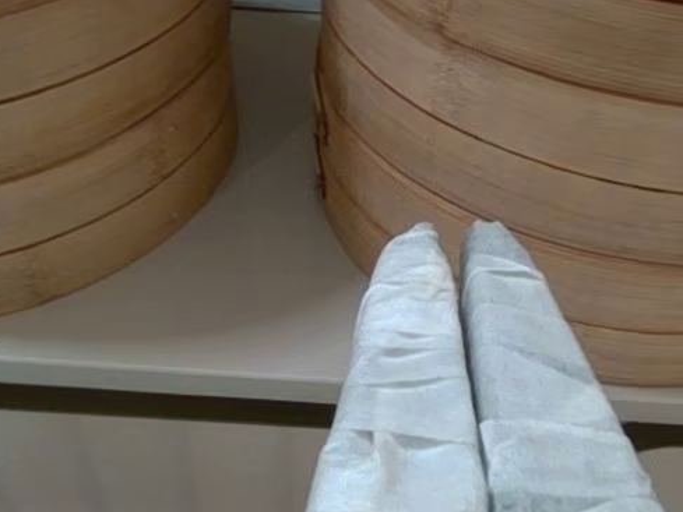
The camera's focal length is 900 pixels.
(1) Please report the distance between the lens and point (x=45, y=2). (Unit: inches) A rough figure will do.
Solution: around 11 in
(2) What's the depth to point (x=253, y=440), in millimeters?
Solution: around 348 mm
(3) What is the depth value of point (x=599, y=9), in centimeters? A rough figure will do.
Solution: around 24 cm
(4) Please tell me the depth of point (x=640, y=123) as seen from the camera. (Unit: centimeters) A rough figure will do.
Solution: around 25 cm
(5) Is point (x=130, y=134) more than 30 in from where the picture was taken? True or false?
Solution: false
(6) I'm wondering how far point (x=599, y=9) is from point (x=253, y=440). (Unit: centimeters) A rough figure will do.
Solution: around 20 cm
